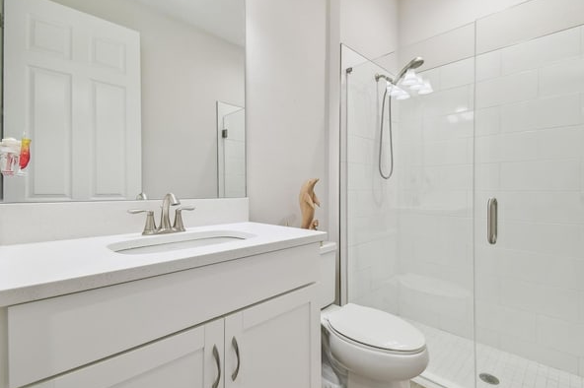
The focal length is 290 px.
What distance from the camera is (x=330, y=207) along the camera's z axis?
71.0 inches

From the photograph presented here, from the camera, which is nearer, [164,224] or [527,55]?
[164,224]

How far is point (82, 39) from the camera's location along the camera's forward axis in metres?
1.03

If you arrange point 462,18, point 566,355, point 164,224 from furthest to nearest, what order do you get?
point 462,18
point 566,355
point 164,224

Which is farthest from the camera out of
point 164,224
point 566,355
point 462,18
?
point 462,18

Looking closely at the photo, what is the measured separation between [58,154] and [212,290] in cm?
71

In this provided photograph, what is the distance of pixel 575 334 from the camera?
1545 millimetres

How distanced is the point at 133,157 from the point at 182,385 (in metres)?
0.81

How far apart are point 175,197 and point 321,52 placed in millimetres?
1337

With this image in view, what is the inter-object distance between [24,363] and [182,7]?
1.33 meters

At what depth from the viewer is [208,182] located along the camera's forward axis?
4.36 feet

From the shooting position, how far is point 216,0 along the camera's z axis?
4.49ft

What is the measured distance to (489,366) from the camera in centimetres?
159

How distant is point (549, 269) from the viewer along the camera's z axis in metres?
1.63

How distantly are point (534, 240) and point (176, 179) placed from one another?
1.99 metres

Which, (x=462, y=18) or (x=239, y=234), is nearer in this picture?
(x=239, y=234)

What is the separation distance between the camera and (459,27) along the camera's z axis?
1.98 m

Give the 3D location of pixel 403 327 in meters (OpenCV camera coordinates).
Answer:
(0.48, 0.58, 1.24)

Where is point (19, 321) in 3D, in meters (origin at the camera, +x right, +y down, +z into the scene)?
(-0.46, 0.22, 0.50)

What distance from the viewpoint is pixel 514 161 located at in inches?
67.6

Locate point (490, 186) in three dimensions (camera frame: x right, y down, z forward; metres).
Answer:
(1.21, -0.04, 1.75)

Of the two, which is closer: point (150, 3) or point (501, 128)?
point (150, 3)

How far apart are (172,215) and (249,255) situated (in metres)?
0.51
